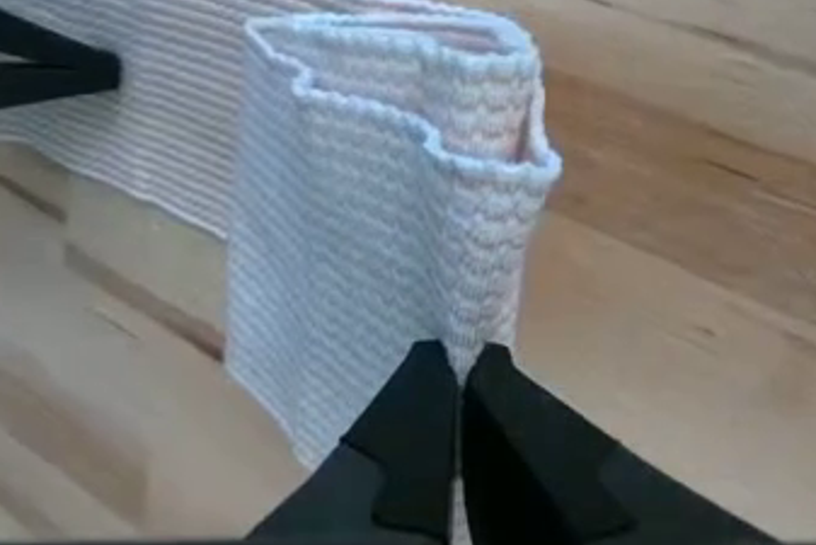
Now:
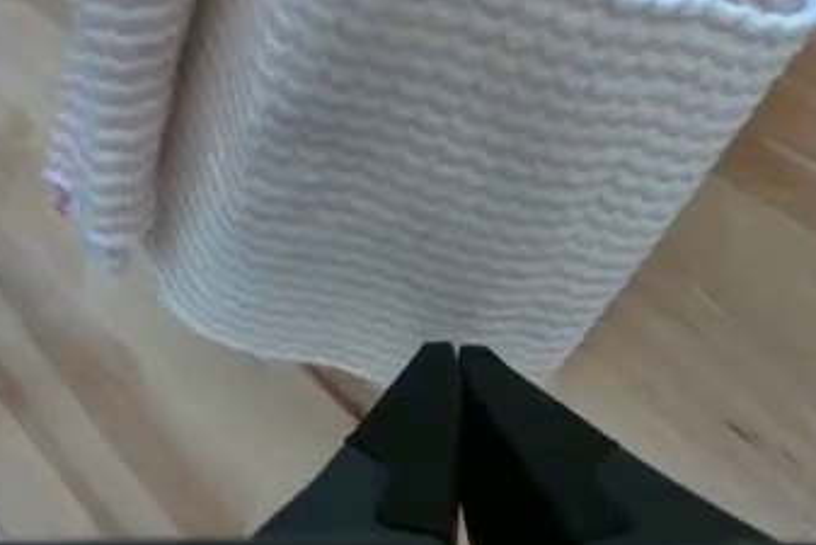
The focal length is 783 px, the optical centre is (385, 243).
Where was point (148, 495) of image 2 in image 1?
[66, 481]
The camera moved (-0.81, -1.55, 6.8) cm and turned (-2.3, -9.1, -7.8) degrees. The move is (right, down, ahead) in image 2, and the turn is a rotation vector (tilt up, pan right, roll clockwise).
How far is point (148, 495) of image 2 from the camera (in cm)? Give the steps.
In image 1: (66, 481)
Lens distortion: small
Corrected for the turn = (66, 481) rotated by (2.3, 9.1, 7.8) degrees = (180, 401)
Shift in y = 401 - 495 = -94 px
Pixels from centre = 401 - 243 = 158 px
Depth = (focal length × move down - pixels from centre × move ahead) / shift = (783 × (-1.55) - 158 × 6.8) / (-94) = (-1213.65 - 1074.4) / (-94) = -2288.05 / (-94) = 24.3 cm
